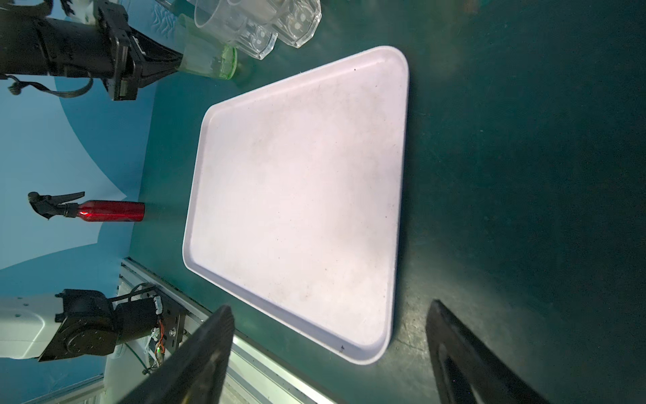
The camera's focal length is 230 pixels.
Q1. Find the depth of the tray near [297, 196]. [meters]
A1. approximately 0.271 m

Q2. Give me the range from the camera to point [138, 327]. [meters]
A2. approximately 0.389 m

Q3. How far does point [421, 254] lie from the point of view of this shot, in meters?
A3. approximately 0.185 m

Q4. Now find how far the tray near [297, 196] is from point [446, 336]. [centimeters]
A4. approximately 21.1 cm

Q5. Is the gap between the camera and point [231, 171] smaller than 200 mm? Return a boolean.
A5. false

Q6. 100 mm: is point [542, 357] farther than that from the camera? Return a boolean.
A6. true

